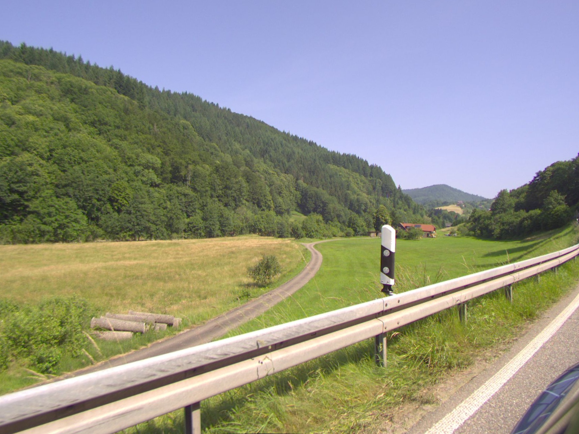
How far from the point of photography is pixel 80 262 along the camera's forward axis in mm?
63272

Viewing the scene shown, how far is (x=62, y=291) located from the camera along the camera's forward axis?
39.2 meters

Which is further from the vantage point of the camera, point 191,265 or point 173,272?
point 191,265

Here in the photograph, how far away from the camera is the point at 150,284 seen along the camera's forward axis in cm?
4760

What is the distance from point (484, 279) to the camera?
39.0 meters

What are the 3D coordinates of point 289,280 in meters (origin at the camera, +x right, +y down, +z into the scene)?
(-0.08, 9.33, 55.36)

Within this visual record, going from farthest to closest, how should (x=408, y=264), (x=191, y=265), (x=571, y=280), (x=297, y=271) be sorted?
(x=408, y=264), (x=297, y=271), (x=191, y=265), (x=571, y=280)

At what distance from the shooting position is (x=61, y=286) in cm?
4121

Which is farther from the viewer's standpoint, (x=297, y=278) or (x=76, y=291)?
(x=297, y=278)

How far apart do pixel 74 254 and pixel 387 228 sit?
86438mm

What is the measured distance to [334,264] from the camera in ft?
256

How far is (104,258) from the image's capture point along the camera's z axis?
7195 cm

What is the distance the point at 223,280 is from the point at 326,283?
51.2 feet

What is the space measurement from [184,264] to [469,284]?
43.9 m

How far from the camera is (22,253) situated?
234ft

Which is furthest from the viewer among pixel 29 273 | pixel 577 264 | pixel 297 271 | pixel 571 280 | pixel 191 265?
pixel 297 271

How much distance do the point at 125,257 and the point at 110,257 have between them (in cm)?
306

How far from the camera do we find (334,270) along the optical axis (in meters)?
67.5

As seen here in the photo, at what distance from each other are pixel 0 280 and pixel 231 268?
3329 cm

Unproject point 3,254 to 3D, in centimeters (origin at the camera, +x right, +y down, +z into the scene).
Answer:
(-5618, 716, 6722)

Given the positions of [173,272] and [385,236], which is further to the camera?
[173,272]

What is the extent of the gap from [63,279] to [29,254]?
120 ft

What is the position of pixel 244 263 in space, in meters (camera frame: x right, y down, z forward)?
(-9.19, 8.98, 72.19)
